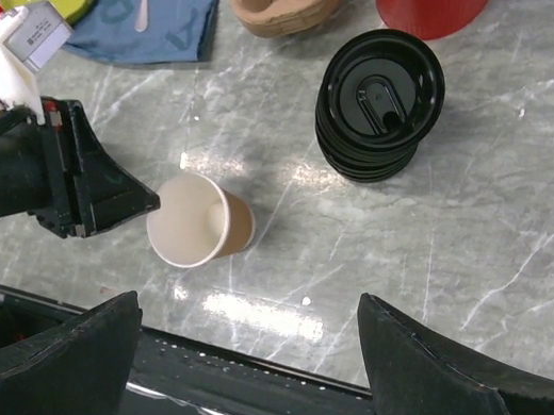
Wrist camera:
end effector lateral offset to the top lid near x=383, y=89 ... 9.7 cm right
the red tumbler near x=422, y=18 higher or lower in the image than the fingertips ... higher
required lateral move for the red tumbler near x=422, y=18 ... right
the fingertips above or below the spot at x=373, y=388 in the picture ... above
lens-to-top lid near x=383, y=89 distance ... 32.2 cm
